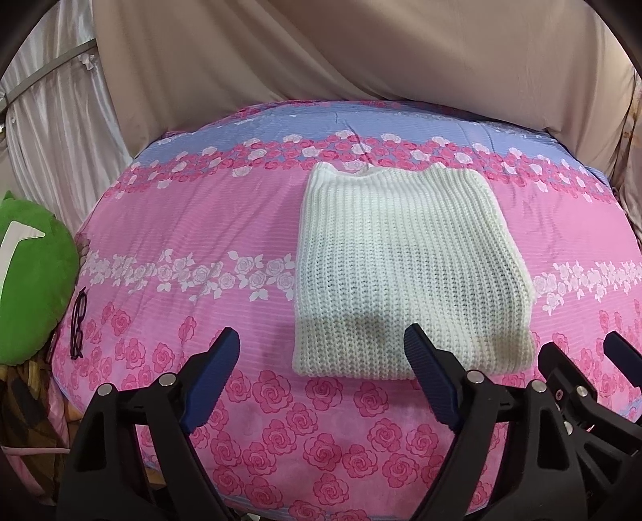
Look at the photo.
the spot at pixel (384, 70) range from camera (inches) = 17.1
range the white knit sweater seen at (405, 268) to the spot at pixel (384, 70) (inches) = 20.3
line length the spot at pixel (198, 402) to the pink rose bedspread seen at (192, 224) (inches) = 12.5
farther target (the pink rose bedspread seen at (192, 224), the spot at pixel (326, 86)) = spot at pixel (326, 86)
